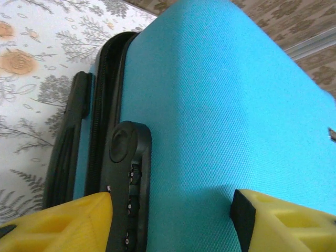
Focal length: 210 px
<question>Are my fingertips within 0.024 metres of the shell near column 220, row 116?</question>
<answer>nope</answer>
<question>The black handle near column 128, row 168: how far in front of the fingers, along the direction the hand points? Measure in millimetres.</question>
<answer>22 millimetres along the approach axis.</answer>
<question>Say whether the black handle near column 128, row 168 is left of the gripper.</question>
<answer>yep</answer>
